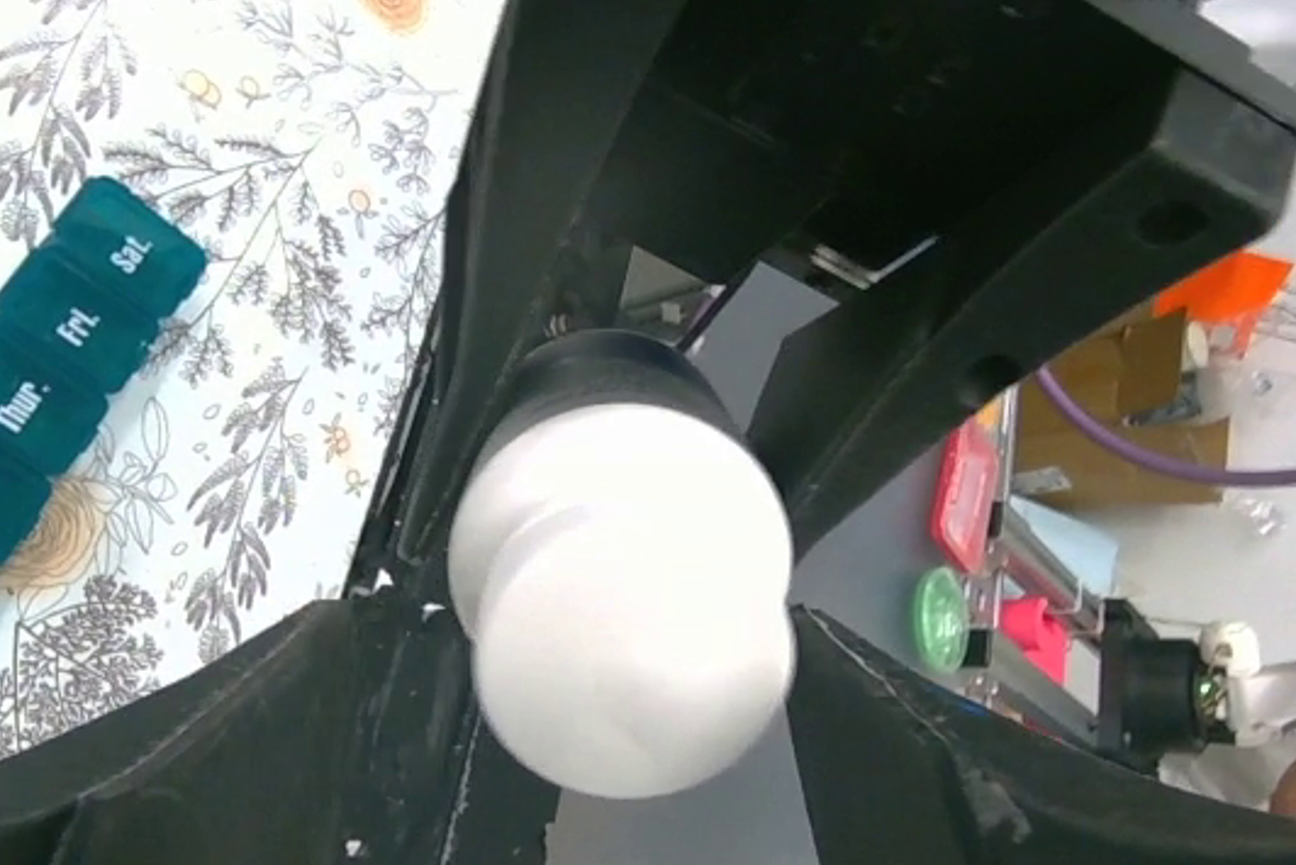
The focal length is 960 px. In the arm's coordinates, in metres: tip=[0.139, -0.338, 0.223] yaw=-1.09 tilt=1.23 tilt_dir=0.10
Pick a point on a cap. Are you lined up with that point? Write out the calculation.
Cap: at (624, 576)
Where the gripper would land if lowered vertically: (95, 657)
Gap right in the picture: about -0.022 m, after correcting for the viewing angle (in raw pixels, the point is right of the landing spot)
Gap up in the picture: about 0.003 m
Picture right, in the arm's axes = (cos(yaw), sin(yaw)) = (cos(-1.09), sin(-1.09)) = (0.462, -0.887)
Picture up, in the arm's axes = (-sin(yaw), cos(yaw)) = (0.887, 0.462)
Move = gap right * picture right + gap up * picture up = -0.022 * (0.462, -0.887) + 0.003 * (0.887, 0.462) = (-0.008, 0.021) m
Goal = tip + move = (0.139, -0.338) + (-0.008, 0.021) = (0.131, -0.317) m
Distance to move = sqrt((-0.008)^2 + 0.021^2) = 0.022 m
Lined up (within 0.02 m)? 0.022 >= 0.02, so no
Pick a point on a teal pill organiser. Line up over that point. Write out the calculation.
Teal pill organiser: at (23, 405)
Where the gripper would land if lowered vertically: (95, 657)
Gap right in the picture: about -0.035 m
Gap up in the picture: about 0.065 m
Picture right, in the arm's axes = (cos(yaw), sin(yaw)) = (cos(-1.09), sin(-1.09)) = (0.462, -0.887)
Picture up, in the arm's axes = (-sin(yaw), cos(yaw)) = (0.887, 0.462)
Move = gap right * picture right + gap up * picture up = -0.035 * (0.462, -0.887) + 0.065 * (0.887, 0.462) = (0.041, 0.061) m
Goal = tip + move = (0.139, -0.338) + (0.041, 0.061) = (0.180, -0.277) m
Distance to move = sqrt(0.041^2 + 0.061^2) = 0.073 m
Lined up before moving (within 0.02 m)? 0.073 >= 0.02, so no
